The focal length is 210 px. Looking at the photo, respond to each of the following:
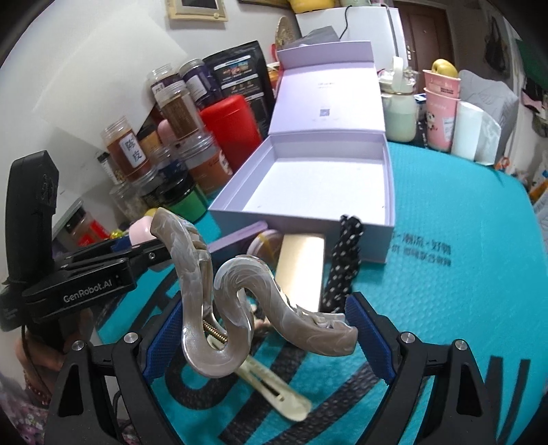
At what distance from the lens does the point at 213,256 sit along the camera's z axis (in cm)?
22.8

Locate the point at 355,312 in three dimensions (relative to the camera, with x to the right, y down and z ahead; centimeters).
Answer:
(4.6, 4.2, 10.0)

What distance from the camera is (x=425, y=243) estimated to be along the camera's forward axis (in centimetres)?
20.7

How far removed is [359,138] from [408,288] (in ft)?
0.867

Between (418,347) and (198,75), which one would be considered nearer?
(418,347)

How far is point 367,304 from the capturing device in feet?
0.316

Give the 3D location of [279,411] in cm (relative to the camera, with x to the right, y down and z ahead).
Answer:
(0.8, 14.7, 12.8)

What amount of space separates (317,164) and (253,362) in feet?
1.099

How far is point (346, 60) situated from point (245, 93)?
0.255 m

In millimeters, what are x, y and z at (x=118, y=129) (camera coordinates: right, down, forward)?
(-260, -179, 261)

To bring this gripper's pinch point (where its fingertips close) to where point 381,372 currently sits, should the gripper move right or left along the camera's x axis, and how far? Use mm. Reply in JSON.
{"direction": "right", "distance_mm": 44}

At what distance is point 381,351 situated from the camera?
6.7 cm

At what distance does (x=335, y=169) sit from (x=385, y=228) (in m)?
0.202

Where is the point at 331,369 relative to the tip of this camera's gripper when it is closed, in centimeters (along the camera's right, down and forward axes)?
(5.4, 8.6, 2.7)

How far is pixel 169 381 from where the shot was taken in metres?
0.174

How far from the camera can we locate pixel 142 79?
29.8 centimetres

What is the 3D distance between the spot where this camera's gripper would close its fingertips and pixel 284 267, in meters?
0.072

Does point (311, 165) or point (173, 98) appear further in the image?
point (311, 165)

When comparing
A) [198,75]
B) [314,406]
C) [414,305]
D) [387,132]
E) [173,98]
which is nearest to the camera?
[314,406]

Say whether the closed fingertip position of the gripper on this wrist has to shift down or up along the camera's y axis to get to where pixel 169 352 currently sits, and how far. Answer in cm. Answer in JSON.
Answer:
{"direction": "down", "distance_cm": 1.9}

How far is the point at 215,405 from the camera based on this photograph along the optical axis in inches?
5.94

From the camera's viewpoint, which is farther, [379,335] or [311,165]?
[311,165]

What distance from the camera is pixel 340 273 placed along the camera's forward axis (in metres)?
0.180

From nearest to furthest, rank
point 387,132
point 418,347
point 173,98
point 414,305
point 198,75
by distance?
point 418,347
point 414,305
point 173,98
point 198,75
point 387,132

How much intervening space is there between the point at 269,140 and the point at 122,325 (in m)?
0.422

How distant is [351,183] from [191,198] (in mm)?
261

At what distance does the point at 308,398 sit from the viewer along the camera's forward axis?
0.142 meters
